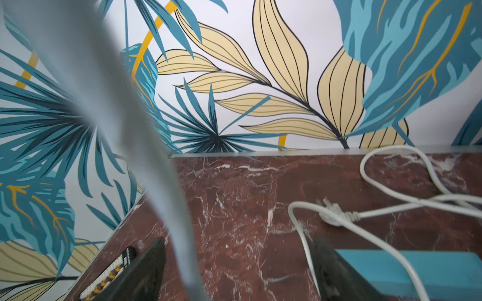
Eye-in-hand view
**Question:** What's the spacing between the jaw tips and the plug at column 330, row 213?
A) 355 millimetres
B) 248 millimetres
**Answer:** B) 248 millimetres

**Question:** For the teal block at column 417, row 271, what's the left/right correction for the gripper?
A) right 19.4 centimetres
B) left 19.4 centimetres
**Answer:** A) right 19.4 centimetres

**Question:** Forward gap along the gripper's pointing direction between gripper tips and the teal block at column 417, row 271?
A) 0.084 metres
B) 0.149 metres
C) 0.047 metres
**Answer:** C) 0.047 metres

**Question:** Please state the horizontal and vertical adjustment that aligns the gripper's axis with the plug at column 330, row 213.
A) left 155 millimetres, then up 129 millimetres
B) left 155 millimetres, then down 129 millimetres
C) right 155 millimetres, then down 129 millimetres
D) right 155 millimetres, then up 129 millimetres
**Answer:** C) right 155 millimetres, then down 129 millimetres

